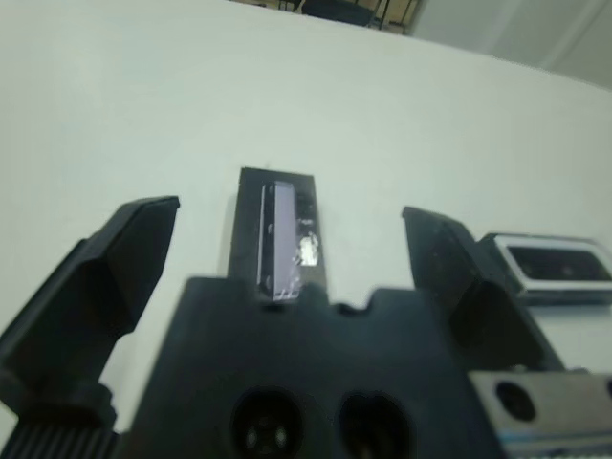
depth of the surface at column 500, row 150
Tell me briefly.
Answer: I'd say 328 mm.
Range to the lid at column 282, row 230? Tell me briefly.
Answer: 162 mm from the camera.
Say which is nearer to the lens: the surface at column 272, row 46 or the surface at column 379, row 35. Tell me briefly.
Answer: The surface at column 272, row 46, I think.
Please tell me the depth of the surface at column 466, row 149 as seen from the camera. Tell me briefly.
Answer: Estimated at 314 mm.
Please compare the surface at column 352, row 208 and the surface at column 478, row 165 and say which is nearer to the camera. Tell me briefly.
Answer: Closer: the surface at column 352, row 208
